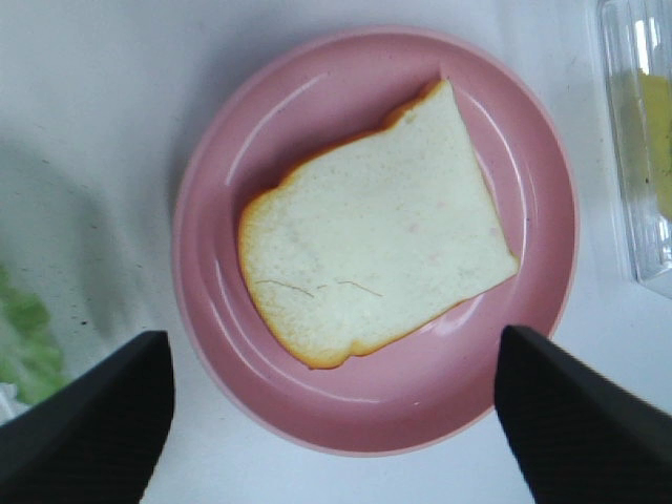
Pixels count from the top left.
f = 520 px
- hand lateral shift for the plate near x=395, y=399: right: 1.4 inches
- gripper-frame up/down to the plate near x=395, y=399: down: 4.7 inches
